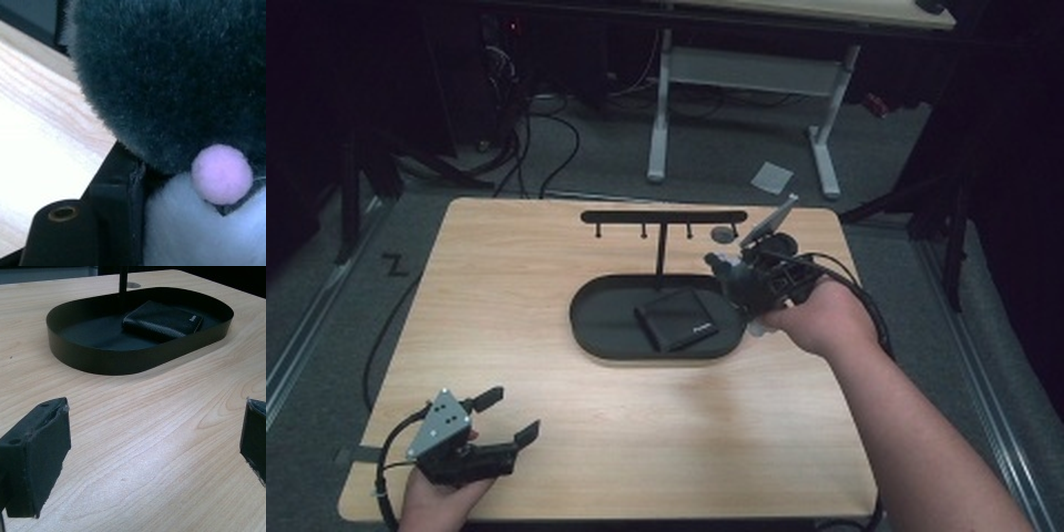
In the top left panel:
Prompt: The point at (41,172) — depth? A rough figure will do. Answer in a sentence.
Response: Seen from the camera, the point at (41,172) lies at a depth of 28 centimetres.

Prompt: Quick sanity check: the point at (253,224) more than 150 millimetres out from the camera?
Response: No.

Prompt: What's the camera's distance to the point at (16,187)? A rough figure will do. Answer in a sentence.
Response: From the lens, the point at (16,187) is about 28 centimetres away.

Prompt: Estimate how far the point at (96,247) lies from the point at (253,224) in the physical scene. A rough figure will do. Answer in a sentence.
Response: The straight-line distance between the point at (253,224) and the point at (96,247) is 3 centimetres.

